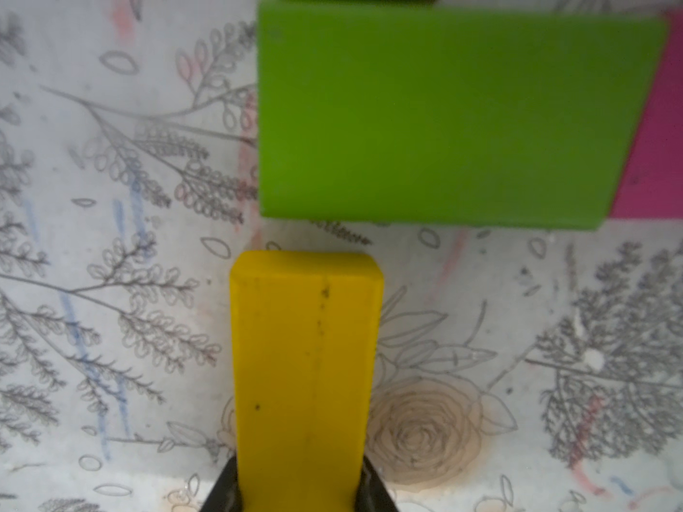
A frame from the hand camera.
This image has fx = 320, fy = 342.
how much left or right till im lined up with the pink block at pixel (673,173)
right 0.062 metres
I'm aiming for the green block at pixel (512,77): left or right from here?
right
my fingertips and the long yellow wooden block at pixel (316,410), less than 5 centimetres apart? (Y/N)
Y
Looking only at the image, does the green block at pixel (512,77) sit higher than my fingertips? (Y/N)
Y
